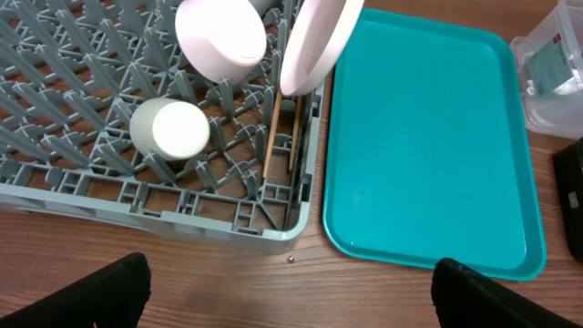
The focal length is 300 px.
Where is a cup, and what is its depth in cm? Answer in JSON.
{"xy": [170, 129], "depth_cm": 29.0}
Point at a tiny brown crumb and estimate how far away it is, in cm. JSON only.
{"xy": [291, 260], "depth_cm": 36.6}
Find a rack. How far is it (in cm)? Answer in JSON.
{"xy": [55, 82], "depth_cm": 41.0}
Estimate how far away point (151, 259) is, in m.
0.35
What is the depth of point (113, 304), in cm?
7.7
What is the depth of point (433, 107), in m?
0.47
